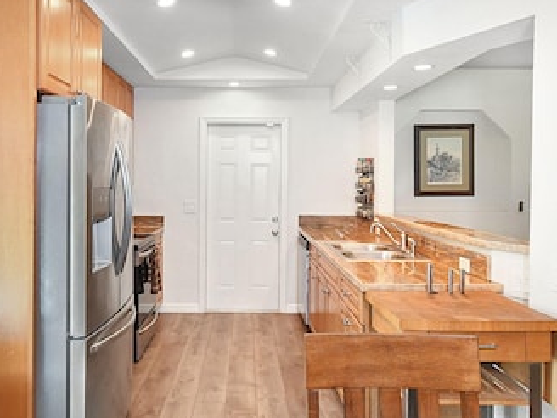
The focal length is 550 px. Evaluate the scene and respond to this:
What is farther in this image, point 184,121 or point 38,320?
point 184,121

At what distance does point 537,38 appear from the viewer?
2.32 metres

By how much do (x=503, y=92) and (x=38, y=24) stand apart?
465 centimetres

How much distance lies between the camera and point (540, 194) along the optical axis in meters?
2.32

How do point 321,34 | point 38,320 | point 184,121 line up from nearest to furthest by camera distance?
point 38,320
point 321,34
point 184,121

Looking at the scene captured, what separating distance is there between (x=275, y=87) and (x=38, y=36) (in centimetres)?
345

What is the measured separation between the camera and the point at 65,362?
7.32 ft

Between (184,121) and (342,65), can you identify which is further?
(184,121)

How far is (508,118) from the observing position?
5573 millimetres

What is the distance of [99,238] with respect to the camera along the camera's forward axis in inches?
96.5

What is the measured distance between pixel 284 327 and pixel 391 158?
179 centimetres

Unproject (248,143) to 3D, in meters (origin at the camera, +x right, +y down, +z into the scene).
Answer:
(-0.32, -0.67, 5.61)

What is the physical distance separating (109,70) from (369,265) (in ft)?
9.06

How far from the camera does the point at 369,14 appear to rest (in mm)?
3094

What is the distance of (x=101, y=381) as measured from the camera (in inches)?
97.1

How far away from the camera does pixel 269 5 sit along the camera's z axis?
348 cm

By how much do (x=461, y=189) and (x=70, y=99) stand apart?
15.1ft

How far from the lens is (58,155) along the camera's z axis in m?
2.20

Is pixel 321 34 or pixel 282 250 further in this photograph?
pixel 282 250

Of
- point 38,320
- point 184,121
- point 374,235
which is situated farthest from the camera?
point 184,121

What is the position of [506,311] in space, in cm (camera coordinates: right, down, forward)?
(87, 39, 221)

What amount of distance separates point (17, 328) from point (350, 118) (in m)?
4.14

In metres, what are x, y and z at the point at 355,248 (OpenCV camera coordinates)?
(0.55, 0.29, 4.14)
